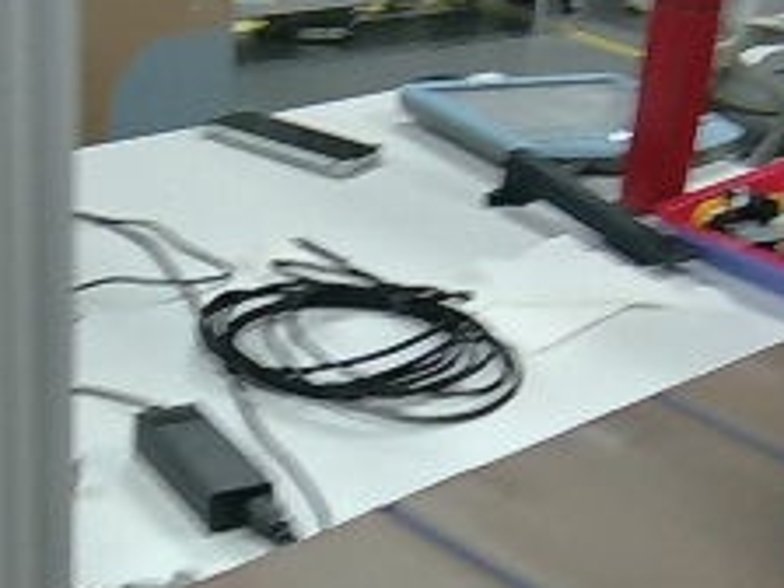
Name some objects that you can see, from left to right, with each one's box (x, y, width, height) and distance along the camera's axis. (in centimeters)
1. black power adapter: [136, 402, 158, 140]; 93.1 cm
2. black cable coil: [200, 262, 322, 162]; 108.6 cm

